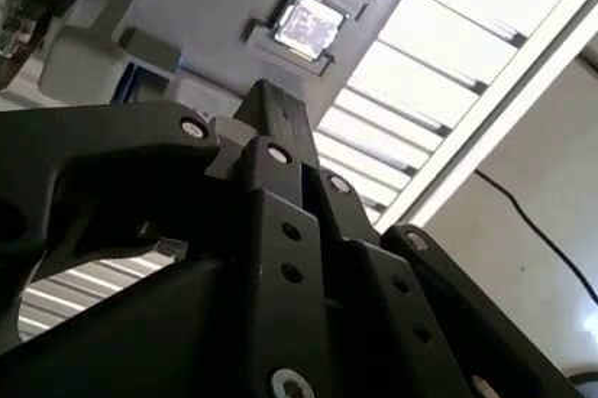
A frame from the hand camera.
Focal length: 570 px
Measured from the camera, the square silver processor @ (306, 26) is 347mm away.
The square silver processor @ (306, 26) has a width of 37mm.
